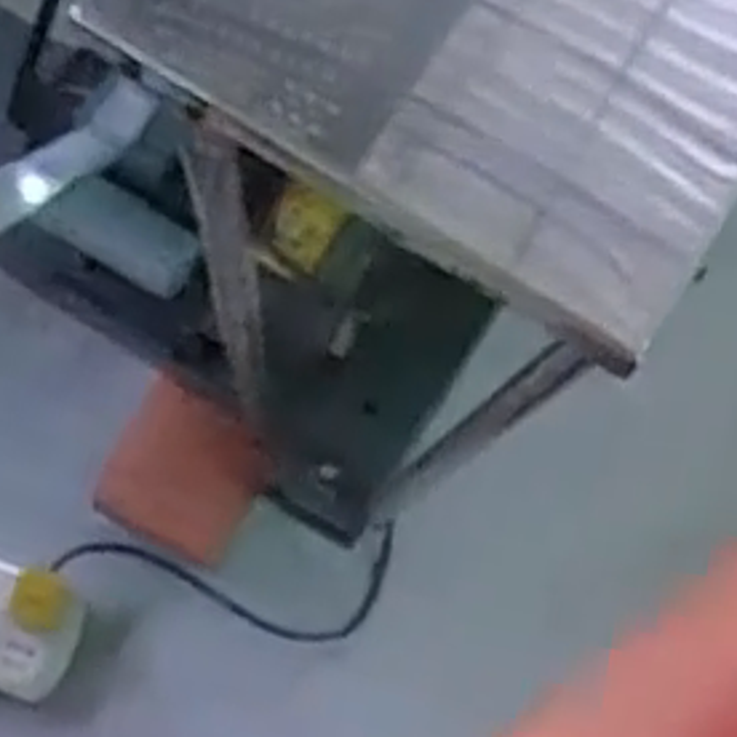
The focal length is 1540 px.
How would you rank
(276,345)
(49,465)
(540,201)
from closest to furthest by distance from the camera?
(276,345)
(540,201)
(49,465)

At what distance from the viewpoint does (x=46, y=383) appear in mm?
1358

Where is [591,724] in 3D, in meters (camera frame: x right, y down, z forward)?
(0.048, 0.077, 0.341)

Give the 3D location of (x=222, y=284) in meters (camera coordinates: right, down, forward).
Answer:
(-0.078, -0.045, 0.822)

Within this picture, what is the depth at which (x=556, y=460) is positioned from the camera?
1203 mm

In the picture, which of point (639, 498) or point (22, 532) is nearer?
point (639, 498)

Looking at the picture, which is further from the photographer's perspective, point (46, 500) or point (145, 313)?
point (46, 500)

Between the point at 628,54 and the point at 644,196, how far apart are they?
0.124 meters

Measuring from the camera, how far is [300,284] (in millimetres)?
1032

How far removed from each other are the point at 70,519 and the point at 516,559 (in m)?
0.420

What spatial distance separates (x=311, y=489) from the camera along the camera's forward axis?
3.724ft

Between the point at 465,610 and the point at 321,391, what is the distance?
10.16 inches

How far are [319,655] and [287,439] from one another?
224mm

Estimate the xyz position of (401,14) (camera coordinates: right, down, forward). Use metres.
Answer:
(0.026, -0.278, 1.218)

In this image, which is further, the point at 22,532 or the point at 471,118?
the point at 22,532

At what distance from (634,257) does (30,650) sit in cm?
57.7

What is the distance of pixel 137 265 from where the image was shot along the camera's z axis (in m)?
0.983

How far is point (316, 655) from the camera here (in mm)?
1278

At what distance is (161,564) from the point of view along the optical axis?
125.4cm

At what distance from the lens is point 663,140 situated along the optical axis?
119.5cm

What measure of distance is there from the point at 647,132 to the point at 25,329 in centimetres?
55.0

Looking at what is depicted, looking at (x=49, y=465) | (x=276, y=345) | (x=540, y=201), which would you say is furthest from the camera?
(x=49, y=465)

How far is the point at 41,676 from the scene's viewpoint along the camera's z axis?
1237 mm
